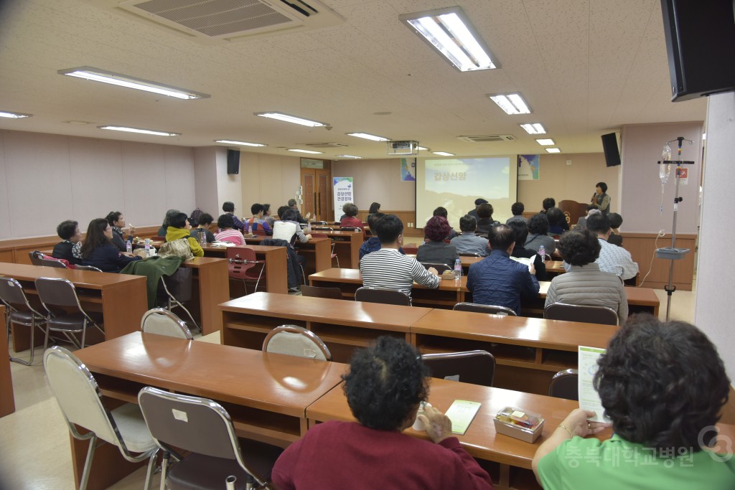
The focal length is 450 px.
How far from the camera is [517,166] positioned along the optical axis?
13.1m

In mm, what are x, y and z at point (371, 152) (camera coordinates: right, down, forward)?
(106, -2479, 11953)

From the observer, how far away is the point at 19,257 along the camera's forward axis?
7.29m

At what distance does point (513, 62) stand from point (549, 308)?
6.54ft

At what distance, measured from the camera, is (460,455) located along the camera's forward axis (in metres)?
1.29

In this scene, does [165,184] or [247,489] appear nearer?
[247,489]

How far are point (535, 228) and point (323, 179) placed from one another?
10.7m

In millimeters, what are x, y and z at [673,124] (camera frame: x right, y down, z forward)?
(4690, -1847, 6840)

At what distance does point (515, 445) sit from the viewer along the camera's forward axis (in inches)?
55.0

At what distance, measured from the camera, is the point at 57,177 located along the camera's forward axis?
8172 millimetres

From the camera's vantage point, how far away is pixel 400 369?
1238 mm

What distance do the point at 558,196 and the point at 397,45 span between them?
1114cm

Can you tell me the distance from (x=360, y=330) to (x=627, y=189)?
5.94m

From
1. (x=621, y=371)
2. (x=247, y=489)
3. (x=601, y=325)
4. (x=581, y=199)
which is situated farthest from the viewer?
(x=581, y=199)

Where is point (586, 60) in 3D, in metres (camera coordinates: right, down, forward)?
(1.73, -1.46, 3.53)

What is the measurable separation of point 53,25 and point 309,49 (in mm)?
1554

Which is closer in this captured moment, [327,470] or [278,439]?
[327,470]

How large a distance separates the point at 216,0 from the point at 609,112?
5457 millimetres

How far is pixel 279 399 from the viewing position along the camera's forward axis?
1740mm

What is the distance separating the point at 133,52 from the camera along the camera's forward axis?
3.21m

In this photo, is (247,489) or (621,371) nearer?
(621,371)

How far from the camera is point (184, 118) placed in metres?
6.21

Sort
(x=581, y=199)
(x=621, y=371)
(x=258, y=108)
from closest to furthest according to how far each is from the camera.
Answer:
(x=621, y=371), (x=258, y=108), (x=581, y=199)
